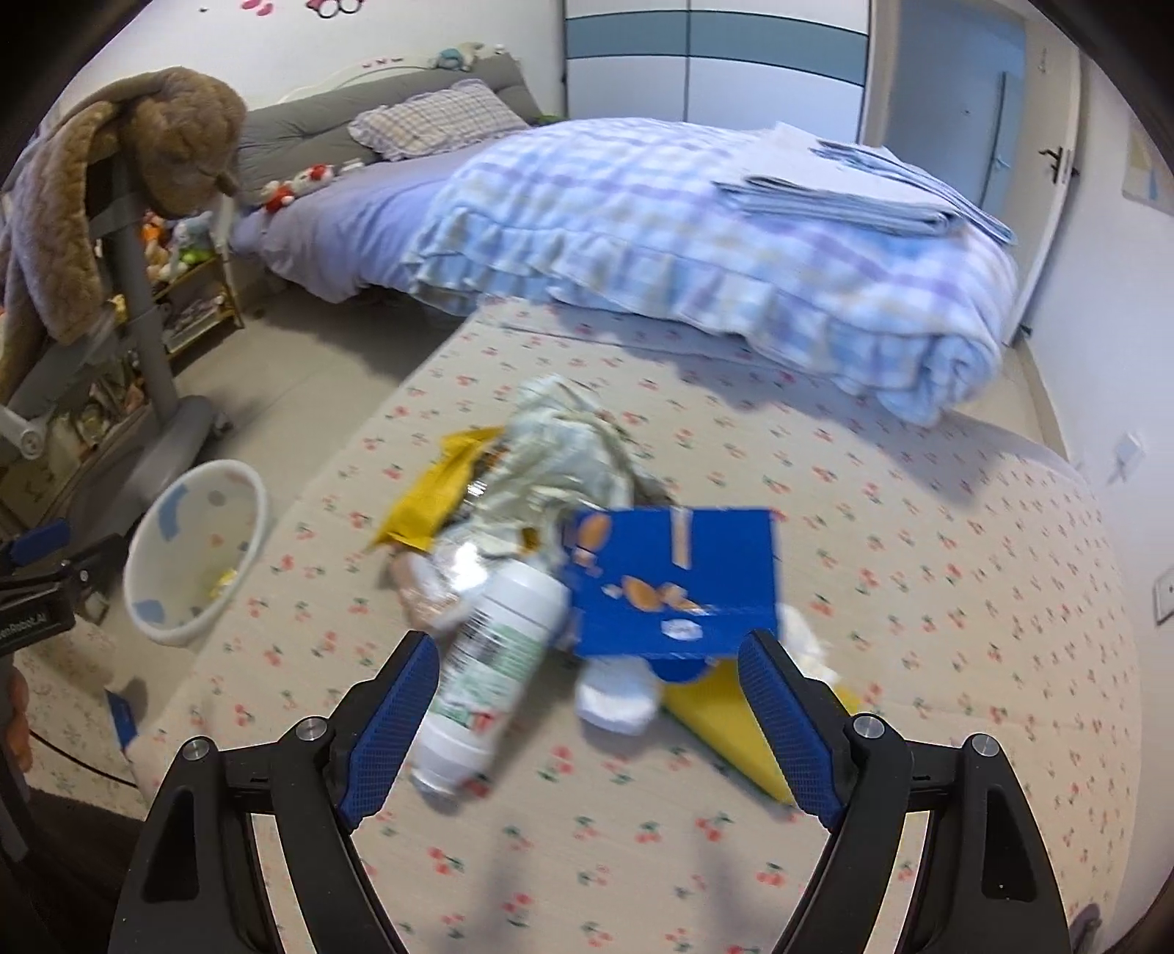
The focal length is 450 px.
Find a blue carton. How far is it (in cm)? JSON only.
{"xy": [676, 580], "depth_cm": 19.6}
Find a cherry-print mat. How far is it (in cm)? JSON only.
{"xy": [918, 588], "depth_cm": 24.6}
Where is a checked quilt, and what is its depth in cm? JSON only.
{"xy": [698, 243], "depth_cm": 32.3}
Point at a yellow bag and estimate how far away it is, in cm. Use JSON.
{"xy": [434, 500], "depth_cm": 24.1}
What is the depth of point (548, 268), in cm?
40.5
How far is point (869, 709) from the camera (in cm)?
20.3
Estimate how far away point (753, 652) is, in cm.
10.3
